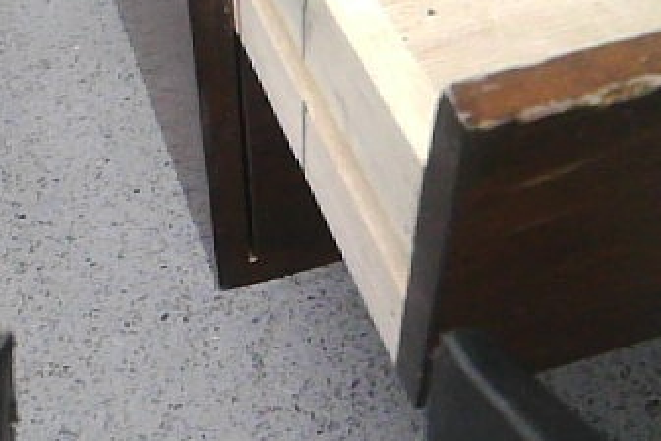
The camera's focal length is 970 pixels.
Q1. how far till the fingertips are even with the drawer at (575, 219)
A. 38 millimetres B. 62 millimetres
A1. A

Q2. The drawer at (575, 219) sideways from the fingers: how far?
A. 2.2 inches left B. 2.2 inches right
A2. B

